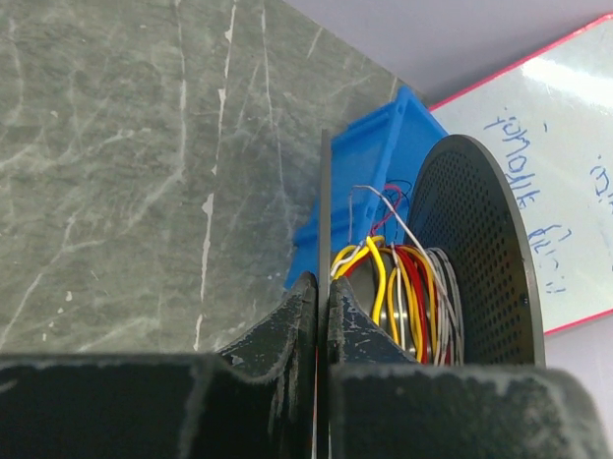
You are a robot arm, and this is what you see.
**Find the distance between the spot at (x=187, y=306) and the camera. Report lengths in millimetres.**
374 mm, roughly.

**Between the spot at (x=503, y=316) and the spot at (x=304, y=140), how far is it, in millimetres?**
The distance is about 392 mm.

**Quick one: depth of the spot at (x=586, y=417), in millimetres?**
The depth is 30 mm.

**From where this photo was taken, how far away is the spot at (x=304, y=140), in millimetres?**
It's about 501 mm away.

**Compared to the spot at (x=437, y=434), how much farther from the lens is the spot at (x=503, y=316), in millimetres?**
Around 109 mm, I think.

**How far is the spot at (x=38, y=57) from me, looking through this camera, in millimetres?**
Roughly 344 mm.

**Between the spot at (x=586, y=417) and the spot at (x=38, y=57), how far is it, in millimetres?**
Roughly 413 mm.

